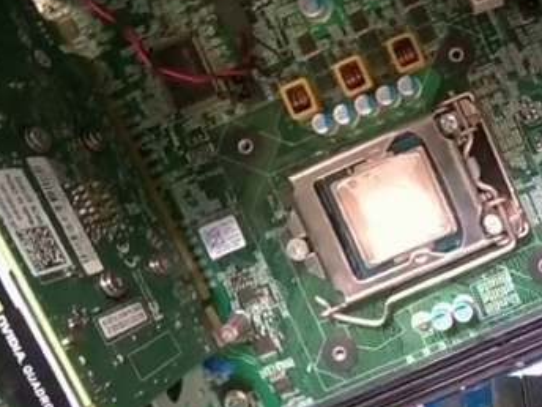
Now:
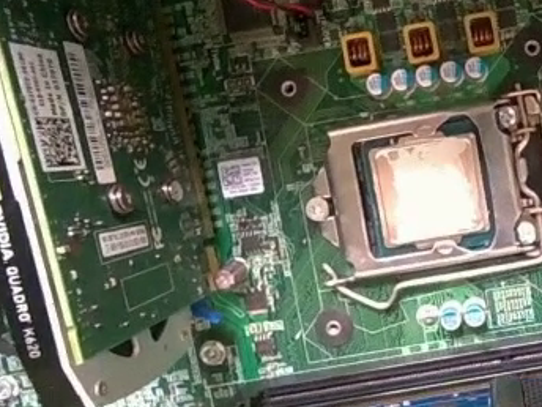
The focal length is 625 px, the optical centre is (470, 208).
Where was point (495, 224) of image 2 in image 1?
[461, 224]
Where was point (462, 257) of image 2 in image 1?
[439, 261]
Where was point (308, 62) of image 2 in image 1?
[256, 118]
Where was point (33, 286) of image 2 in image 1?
[50, 378]
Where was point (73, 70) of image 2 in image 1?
[41, 180]
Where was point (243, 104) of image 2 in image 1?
[208, 171]
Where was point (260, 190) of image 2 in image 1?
[242, 244]
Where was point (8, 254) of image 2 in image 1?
[21, 356]
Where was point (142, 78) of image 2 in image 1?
[108, 171]
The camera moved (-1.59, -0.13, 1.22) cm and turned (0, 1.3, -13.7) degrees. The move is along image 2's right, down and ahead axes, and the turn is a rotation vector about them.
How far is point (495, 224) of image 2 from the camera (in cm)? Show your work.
Match in image 1: (461, 224)
Lens distortion: small
With the camera's turn undone = (461, 224) rotated by (0, -1.3, 13.7) degrees = (443, 220)
Shift in x = 443 − 495 = -52 px
Pixels from centre = 443 − 470 = -27 px
Depth = (focal length × move right − pixels from centre × move ahead) / shift = (625 × (-1.59) − (-27) × 1.22) / (-52) = (-993.75 − (-32.94)) / (-52) = -960.81 / (-52) = 18.5 cm
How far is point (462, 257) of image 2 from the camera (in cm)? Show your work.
Match in image 1: (439, 261)
Lens distortion: small
With the camera's turn undone = (439, 261) rotated by (0, -1.3, 13.7) degrees = (413, 251)
Shift in x = 413 − 462 = -49 px
Pixels from centre = 413 − 470 = -57 px
Depth = (focal length × move right − pixels from centre × move ahead) / shift = (625 × (-1.59) − (-57) × 1.22) / (-49) = (-993.75 − (-69.54)) / (-49) = -924.21 / (-49) = 18.9 cm
